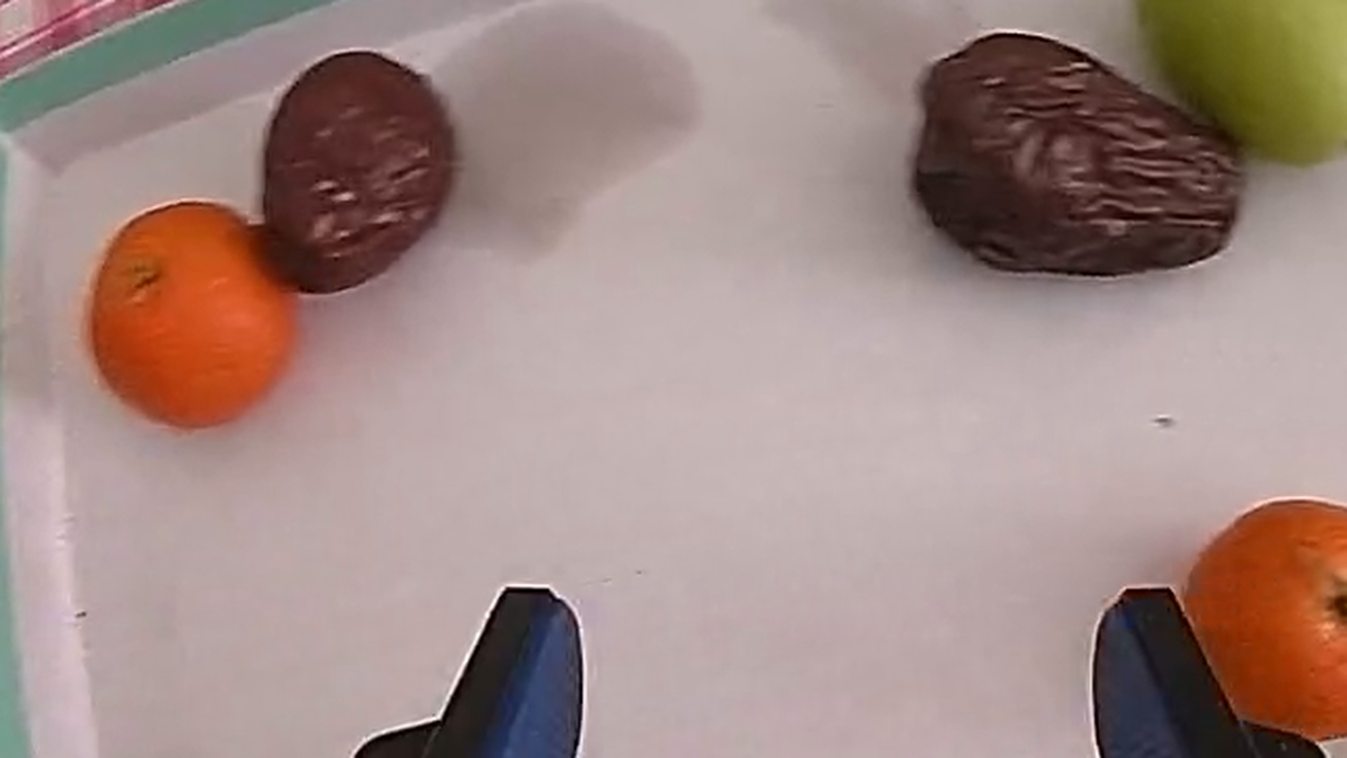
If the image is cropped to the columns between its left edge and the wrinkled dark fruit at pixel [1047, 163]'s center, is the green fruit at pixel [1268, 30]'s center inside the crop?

no

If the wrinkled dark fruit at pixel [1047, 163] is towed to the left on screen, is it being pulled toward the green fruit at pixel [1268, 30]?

no

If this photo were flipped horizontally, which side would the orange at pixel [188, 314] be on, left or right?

right

